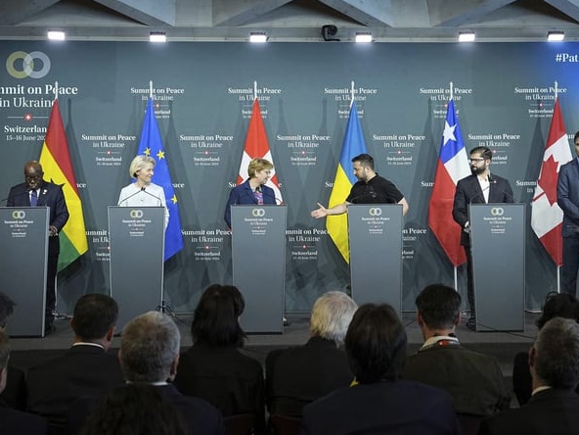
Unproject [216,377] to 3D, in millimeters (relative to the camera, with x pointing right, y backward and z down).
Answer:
(-299, -3042, 658)

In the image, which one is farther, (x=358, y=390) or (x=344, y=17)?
(x=344, y=17)

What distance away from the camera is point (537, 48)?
7970 millimetres

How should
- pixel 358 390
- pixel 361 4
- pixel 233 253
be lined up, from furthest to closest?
pixel 361 4
pixel 233 253
pixel 358 390

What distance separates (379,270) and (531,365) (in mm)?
3607

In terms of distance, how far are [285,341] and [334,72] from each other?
341 centimetres

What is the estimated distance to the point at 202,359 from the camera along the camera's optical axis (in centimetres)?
310

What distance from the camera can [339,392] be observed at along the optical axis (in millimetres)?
2186

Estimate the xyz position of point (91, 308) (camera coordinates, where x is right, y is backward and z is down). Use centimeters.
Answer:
(-82, -309, 38)

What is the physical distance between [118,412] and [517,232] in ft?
16.2

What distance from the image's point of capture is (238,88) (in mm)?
7970

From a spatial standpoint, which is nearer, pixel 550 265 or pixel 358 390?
pixel 358 390

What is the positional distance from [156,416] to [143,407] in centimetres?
3

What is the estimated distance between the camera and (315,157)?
313 inches

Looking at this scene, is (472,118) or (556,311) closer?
(556,311)

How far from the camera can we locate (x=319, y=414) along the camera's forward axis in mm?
2138

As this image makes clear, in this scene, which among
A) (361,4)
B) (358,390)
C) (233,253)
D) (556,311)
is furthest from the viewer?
(361,4)

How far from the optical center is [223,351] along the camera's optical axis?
3171mm

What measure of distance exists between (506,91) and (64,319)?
519 centimetres

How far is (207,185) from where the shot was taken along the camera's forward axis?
7930mm

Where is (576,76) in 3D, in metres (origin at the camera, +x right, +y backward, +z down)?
(3.13, -7.93, -1.53)

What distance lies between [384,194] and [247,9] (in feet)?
7.75

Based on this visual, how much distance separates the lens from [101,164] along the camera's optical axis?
7919 mm
